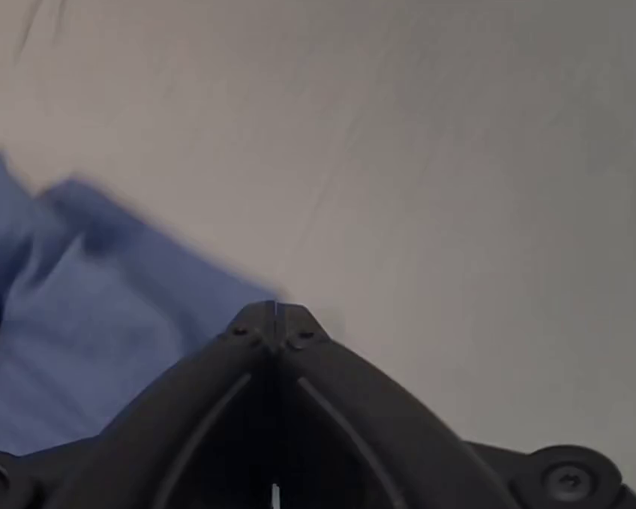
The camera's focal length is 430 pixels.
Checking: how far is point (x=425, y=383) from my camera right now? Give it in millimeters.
Roughly 227 millimeters.

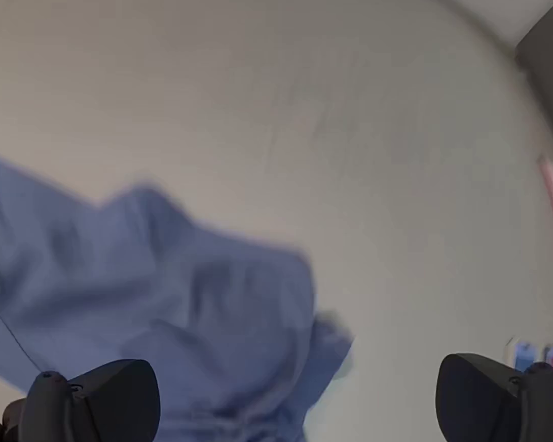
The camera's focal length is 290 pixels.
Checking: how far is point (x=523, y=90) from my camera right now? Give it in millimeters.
Roughly 762 millimeters.

